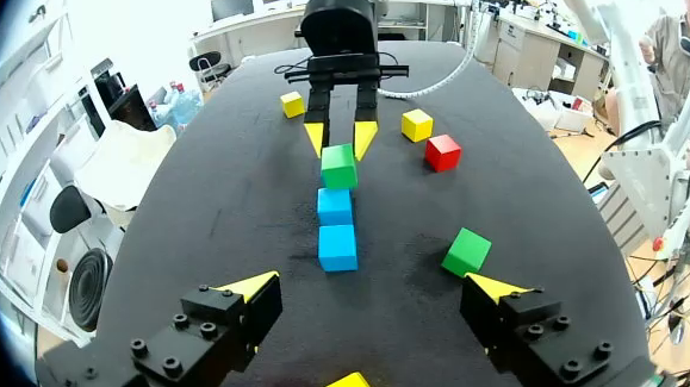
The distance from the camera to the yellow cube @ (415, 123) comes out to 0.316 meters.
From the image, the width of the yellow cube @ (415, 123) is estimated at 0.042 meters.
The real-world width of the blue cube @ (336, 238) is close to 0.031 meters.
